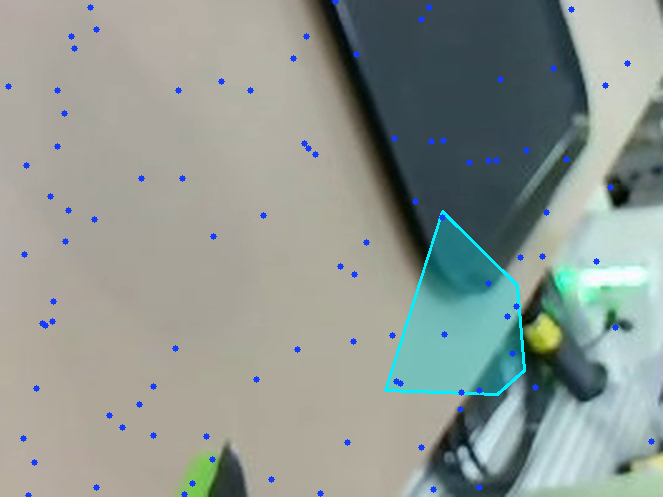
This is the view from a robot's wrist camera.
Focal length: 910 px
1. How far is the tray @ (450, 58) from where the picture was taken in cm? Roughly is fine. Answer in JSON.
{"value_cm": 59}
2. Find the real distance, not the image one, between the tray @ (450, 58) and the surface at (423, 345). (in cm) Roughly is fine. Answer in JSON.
{"value_cm": 19}
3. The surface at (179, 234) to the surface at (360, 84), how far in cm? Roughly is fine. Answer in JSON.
{"value_cm": 17}
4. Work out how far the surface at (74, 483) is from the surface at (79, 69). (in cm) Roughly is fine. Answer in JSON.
{"value_cm": 15}
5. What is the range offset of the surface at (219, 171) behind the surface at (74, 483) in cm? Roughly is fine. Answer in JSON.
{"value_cm": 9}
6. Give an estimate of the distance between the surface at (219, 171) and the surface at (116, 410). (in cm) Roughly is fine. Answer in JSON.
{"value_cm": 12}
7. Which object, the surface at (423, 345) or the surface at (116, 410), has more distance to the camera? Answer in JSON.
{"value": "surface at (423, 345)"}
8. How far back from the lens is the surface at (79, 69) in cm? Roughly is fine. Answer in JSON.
{"value_cm": 34}
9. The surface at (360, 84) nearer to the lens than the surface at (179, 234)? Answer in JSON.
{"value": false}
